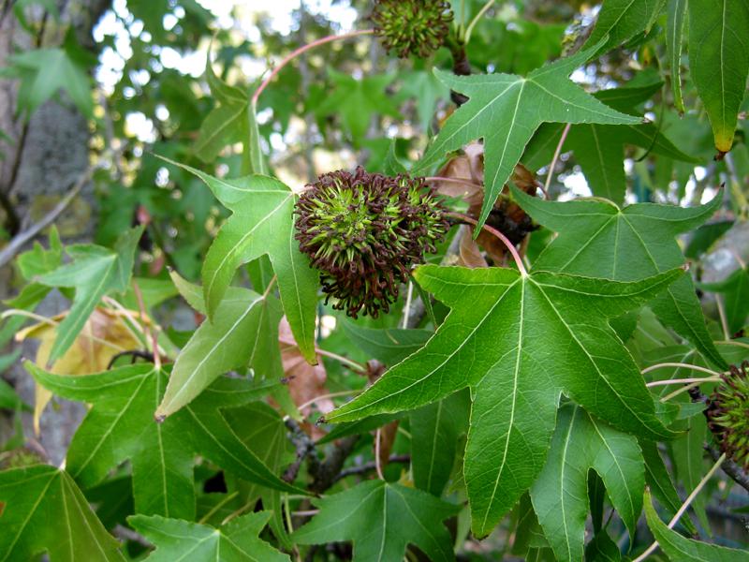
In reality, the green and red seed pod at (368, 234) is 3 cm wide.
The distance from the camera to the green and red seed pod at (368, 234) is 23 cm.
